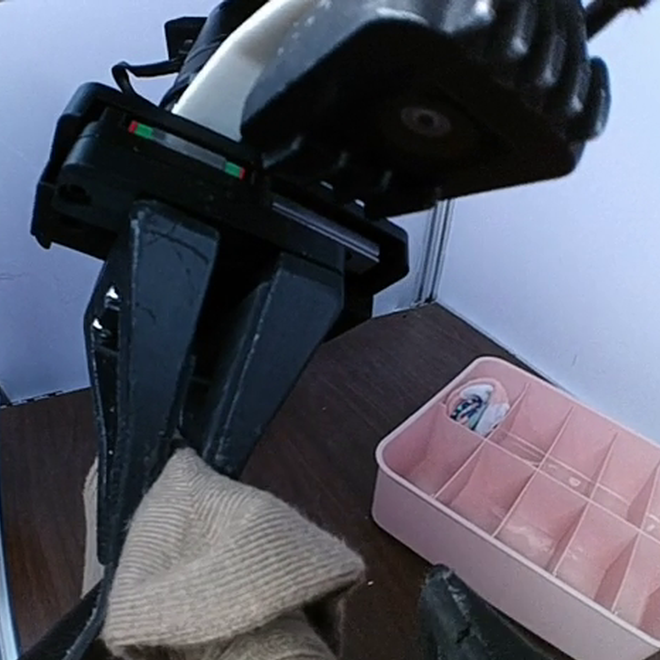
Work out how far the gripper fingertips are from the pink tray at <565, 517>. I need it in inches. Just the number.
16.0
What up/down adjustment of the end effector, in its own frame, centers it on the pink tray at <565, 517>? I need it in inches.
down: 8.5
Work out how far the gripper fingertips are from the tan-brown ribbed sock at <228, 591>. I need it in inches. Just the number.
1.3
